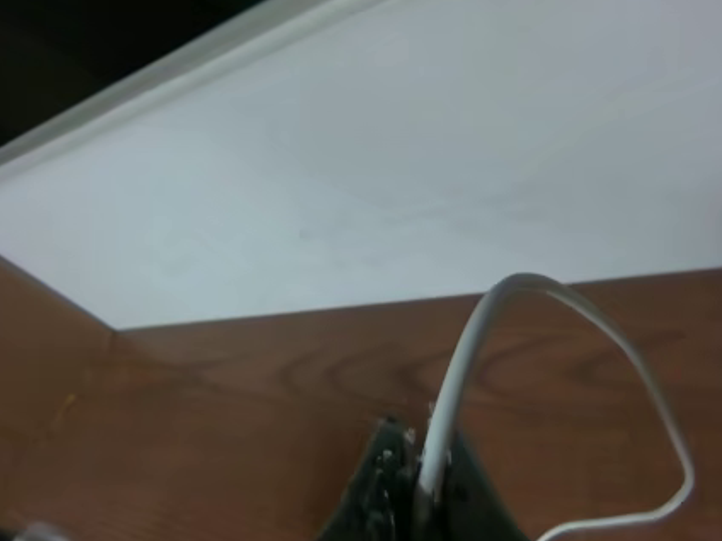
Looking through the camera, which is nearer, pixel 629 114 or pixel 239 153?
pixel 629 114

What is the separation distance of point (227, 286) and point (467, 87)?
511mm

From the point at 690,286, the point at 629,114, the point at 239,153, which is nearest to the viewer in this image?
the point at 629,114

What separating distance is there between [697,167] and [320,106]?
0.315 m

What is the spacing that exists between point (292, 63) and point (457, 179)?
176 millimetres

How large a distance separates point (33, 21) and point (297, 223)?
14.71 inches

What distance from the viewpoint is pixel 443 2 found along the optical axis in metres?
0.374

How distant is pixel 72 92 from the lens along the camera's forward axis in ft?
2.334

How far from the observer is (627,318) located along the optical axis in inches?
20.44

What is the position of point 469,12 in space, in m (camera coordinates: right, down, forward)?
(0.075, -0.179, 0.374)

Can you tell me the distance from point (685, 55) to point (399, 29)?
0.198 metres

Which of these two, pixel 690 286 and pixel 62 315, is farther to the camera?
pixel 62 315

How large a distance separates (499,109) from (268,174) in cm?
25.8

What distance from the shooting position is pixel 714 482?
0.400 metres

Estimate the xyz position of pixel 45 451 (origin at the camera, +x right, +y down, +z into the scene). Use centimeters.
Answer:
(-53.2, 30.7, 97.9)

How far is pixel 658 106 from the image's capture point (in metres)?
0.386

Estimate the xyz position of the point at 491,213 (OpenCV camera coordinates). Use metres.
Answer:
(0.128, -0.056, 0.529)

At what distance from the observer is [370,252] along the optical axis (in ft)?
2.114

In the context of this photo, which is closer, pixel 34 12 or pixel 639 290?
pixel 639 290

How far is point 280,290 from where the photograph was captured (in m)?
0.784

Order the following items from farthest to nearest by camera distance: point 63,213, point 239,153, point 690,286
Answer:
point 63,213 → point 239,153 → point 690,286

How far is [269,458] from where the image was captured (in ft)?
2.214

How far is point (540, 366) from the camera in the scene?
543mm
